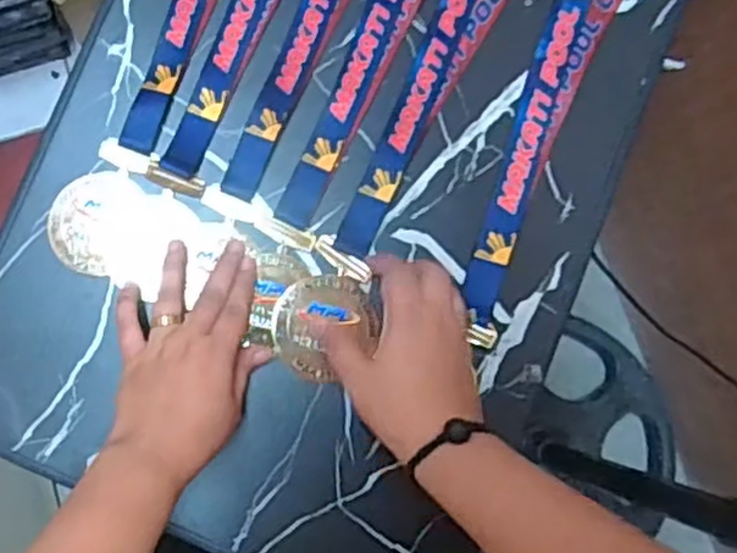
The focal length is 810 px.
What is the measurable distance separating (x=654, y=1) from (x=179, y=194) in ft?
1.261

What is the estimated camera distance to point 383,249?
0.600 meters

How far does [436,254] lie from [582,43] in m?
0.195

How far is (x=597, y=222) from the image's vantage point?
620 millimetres

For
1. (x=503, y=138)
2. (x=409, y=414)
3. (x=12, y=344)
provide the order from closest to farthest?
(x=409, y=414)
(x=12, y=344)
(x=503, y=138)

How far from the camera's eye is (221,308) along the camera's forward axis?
544 millimetres

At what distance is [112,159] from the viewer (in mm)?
570

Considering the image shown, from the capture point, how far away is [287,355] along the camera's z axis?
0.583 m

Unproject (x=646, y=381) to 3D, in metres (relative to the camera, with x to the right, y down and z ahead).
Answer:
(0.408, 0.156, 1.347)

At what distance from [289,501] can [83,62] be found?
0.357 meters

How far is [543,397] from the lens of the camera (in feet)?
4.110

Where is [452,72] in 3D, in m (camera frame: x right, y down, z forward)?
(0.057, -0.153, 0.616)

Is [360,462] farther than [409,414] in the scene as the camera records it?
Yes

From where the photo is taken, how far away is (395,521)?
58.4 centimetres

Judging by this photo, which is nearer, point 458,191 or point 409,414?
point 409,414

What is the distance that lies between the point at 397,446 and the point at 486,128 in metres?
0.250

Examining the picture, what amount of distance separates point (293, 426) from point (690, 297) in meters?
0.757

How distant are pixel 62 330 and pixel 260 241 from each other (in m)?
0.159

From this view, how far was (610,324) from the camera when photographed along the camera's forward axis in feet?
4.475

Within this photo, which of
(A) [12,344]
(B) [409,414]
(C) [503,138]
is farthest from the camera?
(C) [503,138]

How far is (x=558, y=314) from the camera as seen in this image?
61.0cm

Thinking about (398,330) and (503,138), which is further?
(503,138)

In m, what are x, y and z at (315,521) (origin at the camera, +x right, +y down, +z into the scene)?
(-0.043, 0.174, 0.588)
